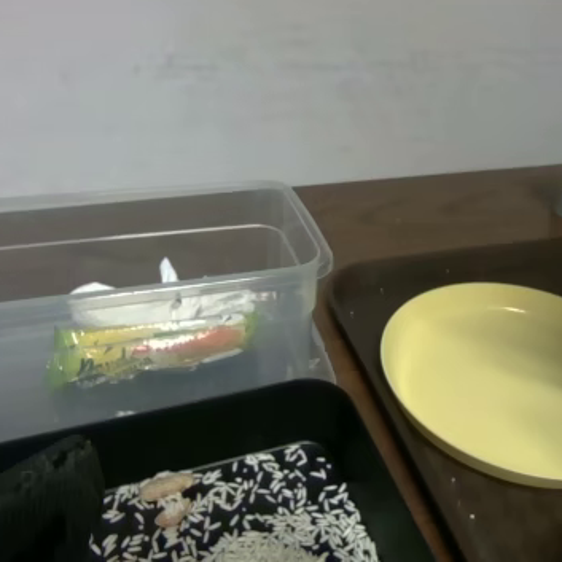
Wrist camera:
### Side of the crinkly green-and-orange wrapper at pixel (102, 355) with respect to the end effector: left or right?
Left

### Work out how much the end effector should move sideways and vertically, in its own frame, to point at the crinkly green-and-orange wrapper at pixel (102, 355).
Left by 118 millimetres; down by 77 millimetres

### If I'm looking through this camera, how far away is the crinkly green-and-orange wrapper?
258 millimetres

